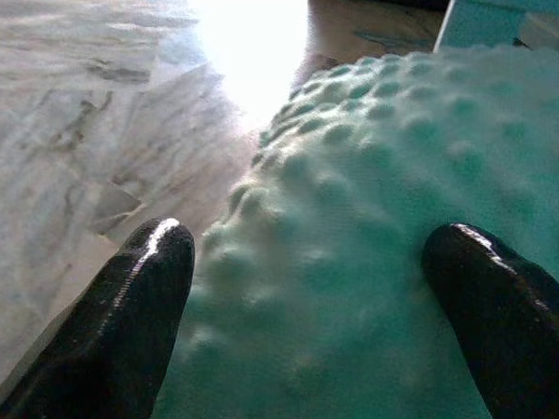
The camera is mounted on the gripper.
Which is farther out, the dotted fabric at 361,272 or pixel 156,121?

My answer is pixel 156,121.

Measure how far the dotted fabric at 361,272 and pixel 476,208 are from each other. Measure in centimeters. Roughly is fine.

approx 4 centimeters

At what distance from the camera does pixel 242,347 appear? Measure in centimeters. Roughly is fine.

Around 9 centimeters.

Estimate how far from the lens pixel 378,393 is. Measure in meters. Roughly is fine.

The depth is 0.09 meters.

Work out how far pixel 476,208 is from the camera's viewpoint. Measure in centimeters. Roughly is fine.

Roughly 10 centimeters.

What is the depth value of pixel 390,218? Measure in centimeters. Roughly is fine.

It's 10 centimeters away.

